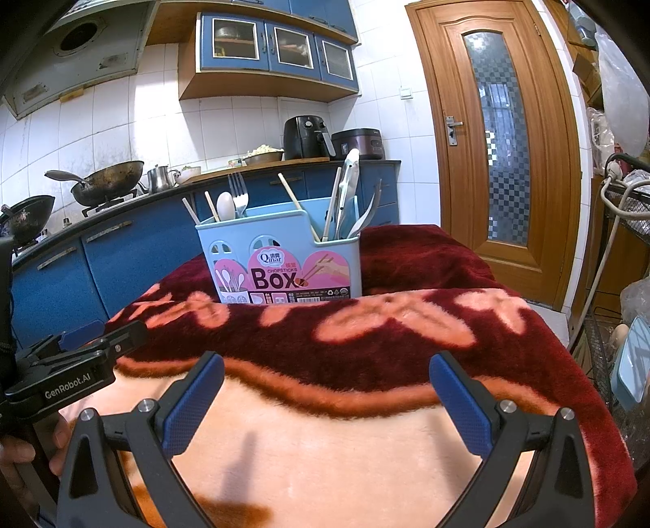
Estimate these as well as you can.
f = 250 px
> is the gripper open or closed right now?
The gripper is open, with its jaws spread well apart.
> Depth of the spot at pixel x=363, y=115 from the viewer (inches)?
54.9 inches
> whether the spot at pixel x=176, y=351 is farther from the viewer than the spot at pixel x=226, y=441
Yes
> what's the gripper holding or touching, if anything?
It isn't holding anything; there's nothing gripped between the jaws.
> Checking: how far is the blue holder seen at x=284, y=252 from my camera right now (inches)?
10.1 inches
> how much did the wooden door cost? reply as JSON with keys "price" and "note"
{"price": null, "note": "can't tell the price from a photo"}
